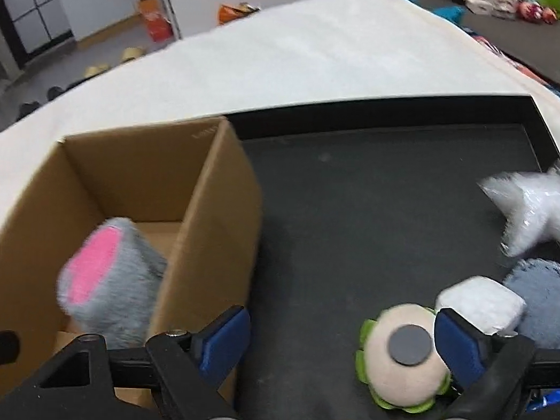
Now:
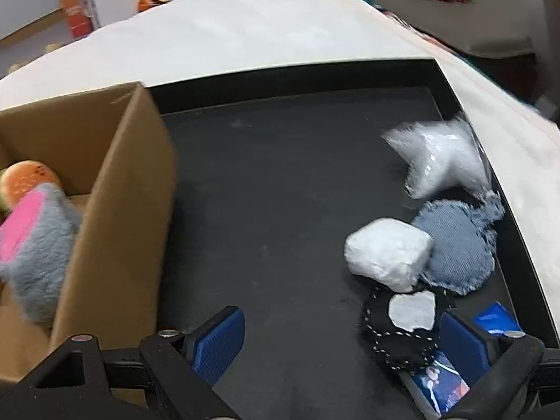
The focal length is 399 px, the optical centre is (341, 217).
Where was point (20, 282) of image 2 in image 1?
[93, 325]
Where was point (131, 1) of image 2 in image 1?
[212, 9]
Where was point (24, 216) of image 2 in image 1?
[98, 256]
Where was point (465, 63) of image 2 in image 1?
[559, 97]
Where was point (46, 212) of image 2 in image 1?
[122, 255]
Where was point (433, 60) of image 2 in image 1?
[529, 97]
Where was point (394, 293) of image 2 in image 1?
hidden
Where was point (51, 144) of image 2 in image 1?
[128, 173]
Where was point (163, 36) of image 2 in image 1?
[245, 54]
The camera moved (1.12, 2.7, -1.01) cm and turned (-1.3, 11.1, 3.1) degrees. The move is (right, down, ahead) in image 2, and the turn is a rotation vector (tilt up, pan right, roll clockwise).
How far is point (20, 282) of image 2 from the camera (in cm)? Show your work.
Match in image 1: (93, 325)
Lens distortion: too large to triangulate
Estimated depth ≈ 15.8 cm
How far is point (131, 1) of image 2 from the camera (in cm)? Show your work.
Match in image 1: (212, 9)
Lens distortion: too large to triangulate
Estimated depth ≈ 122.1 cm
